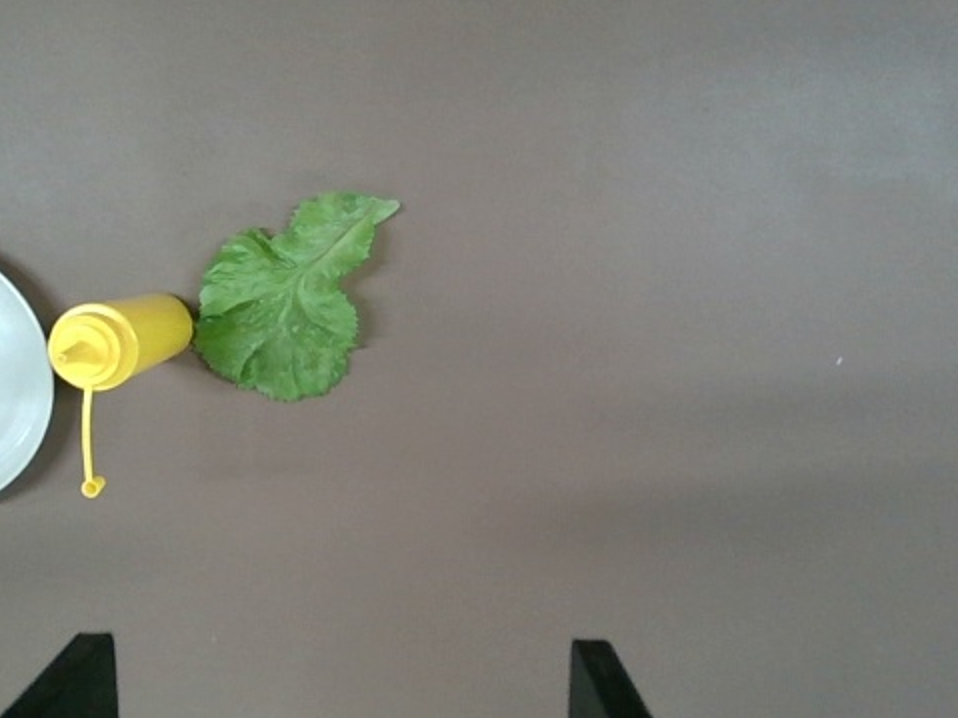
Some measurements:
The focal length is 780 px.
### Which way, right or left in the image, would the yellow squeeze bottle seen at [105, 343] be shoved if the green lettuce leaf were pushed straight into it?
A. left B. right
A.

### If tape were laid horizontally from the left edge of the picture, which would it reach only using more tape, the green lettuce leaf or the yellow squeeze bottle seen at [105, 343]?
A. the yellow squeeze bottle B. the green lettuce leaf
B.

